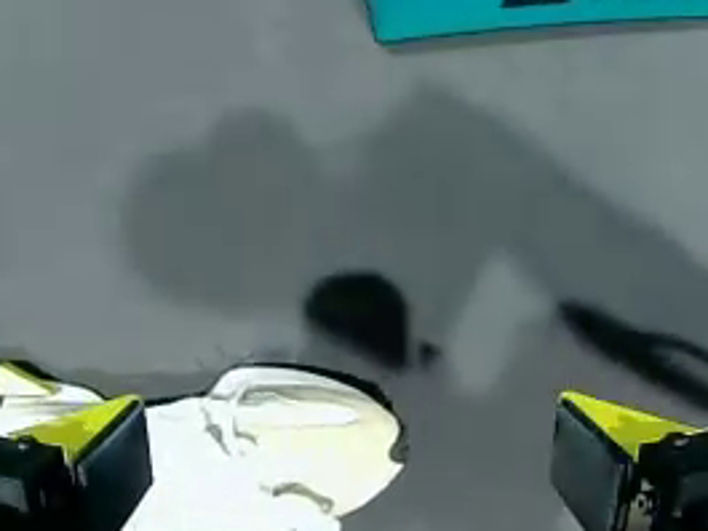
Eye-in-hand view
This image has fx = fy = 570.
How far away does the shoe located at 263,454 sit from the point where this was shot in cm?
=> 31.9 cm from the camera.
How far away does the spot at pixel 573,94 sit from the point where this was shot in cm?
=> 38.9 cm from the camera.
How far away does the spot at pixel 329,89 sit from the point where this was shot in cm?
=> 37.7 cm from the camera.
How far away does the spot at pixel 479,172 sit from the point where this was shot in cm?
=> 38.4 cm from the camera.
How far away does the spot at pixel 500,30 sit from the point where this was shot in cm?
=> 38.5 cm from the camera.
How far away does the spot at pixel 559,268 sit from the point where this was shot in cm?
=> 38.8 cm from the camera.
